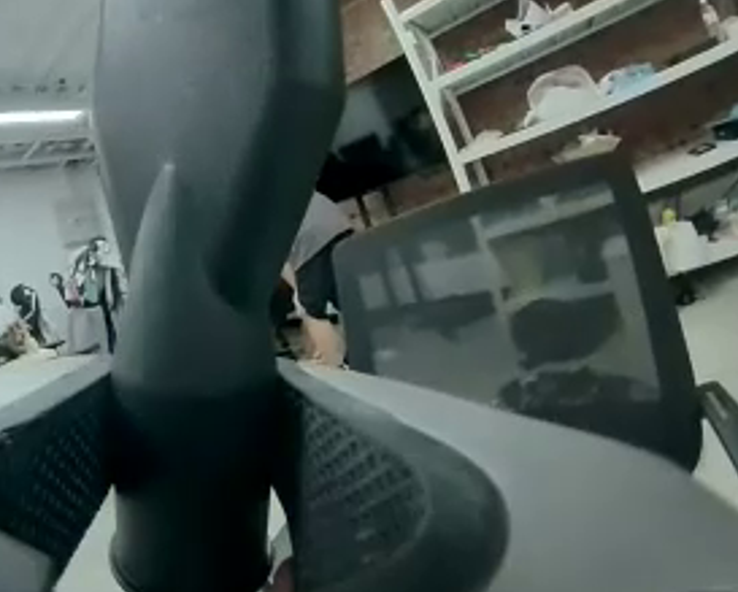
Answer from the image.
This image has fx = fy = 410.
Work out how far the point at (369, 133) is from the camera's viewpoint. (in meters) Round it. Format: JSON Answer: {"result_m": 2.7}
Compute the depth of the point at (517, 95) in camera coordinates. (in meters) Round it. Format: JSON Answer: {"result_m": 2.6}
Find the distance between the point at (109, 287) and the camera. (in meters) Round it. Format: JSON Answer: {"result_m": 2.0}
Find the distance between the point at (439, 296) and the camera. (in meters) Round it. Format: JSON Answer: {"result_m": 0.7}
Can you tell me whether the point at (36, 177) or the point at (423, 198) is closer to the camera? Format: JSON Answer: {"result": "point at (423, 198)"}
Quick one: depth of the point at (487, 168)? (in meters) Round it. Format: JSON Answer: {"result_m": 2.8}
